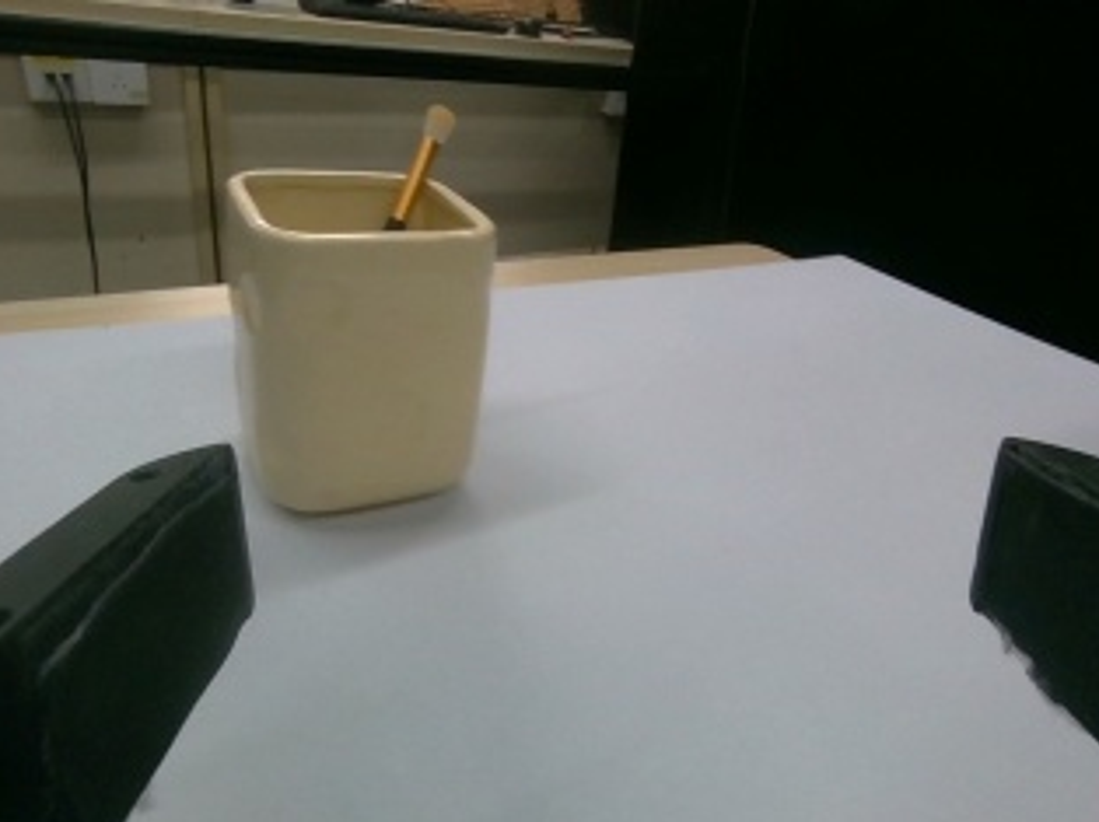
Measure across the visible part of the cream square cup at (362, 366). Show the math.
Actual size ≈ 13.2 cm
Edge pixels: (362, 173), (362, 505)
Size in pixels = 505 - 173 = 332 px
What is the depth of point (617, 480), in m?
0.34
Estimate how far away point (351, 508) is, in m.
0.29
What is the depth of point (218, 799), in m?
0.19
